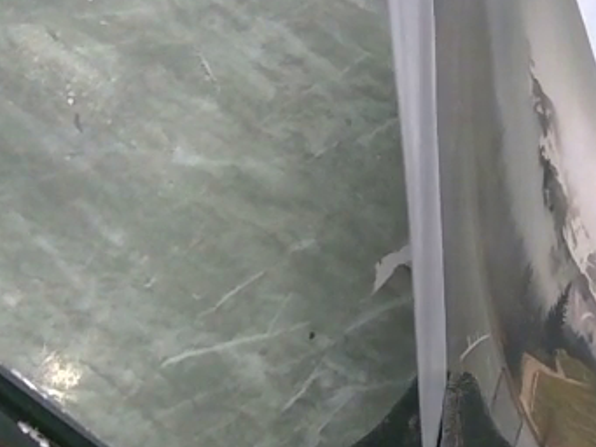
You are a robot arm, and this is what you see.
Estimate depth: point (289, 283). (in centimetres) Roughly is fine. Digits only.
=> 29
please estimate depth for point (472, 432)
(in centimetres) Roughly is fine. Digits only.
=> 10
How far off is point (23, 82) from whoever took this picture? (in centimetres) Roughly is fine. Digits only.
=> 29
